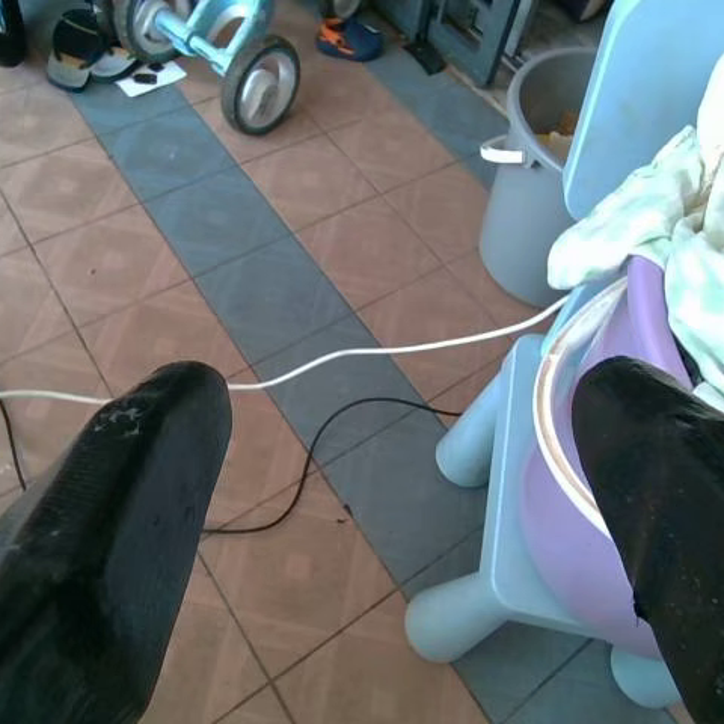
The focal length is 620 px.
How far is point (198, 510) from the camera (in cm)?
9.0
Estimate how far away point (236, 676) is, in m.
0.74
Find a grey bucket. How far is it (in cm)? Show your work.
Position in the image: (528, 214)
Edge pixels: (512, 293), (544, 54)
Span in the image = √((544 − 512)² + (293 − 54)²) = 241 px
Physical span ≈ 36.6 cm
Depth = focal length × physical span ÷ span in the image = 620 × 36.6 ÷ 241 = 94.2 cm
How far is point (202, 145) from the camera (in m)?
1.14
